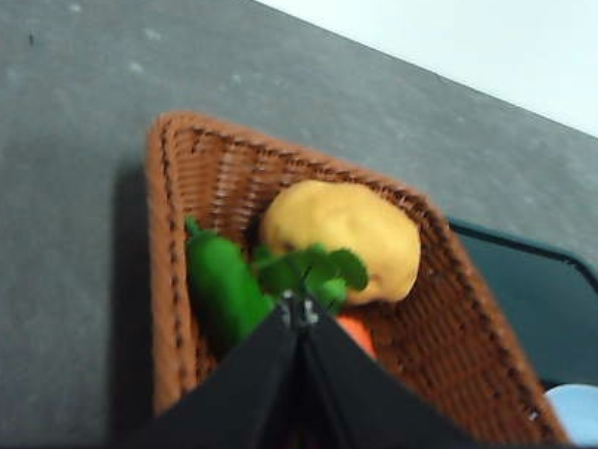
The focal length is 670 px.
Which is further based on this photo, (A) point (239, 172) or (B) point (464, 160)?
(B) point (464, 160)

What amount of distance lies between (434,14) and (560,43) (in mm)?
206

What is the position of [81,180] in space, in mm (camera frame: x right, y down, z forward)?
(-123, -25, 379)

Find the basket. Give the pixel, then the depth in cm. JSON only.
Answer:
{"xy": [177, 269], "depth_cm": 28.1}

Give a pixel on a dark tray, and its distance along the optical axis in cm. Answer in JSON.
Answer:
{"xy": [567, 322], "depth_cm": 53.2}

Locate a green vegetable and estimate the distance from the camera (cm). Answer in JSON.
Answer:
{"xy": [222, 284], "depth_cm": 30.6}

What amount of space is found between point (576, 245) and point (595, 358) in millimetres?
183

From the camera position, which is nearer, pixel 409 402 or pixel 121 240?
pixel 409 402

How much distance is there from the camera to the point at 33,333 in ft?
0.949

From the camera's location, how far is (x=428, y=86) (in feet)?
2.779

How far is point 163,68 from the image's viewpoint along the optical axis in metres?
0.534

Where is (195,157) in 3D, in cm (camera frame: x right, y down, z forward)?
(-5.7, -3.7, 36.6)

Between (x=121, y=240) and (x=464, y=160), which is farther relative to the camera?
(x=464, y=160)

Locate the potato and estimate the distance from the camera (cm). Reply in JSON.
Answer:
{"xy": [341, 240], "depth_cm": 34.6}

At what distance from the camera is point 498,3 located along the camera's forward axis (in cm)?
86.0

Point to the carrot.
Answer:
[356,331]

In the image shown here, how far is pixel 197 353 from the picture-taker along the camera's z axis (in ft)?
0.975

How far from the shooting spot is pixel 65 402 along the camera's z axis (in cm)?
27.3

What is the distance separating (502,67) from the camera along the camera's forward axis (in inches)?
36.73

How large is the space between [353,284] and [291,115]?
10.63 inches

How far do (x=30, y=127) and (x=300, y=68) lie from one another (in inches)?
13.41

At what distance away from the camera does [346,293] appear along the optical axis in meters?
0.355
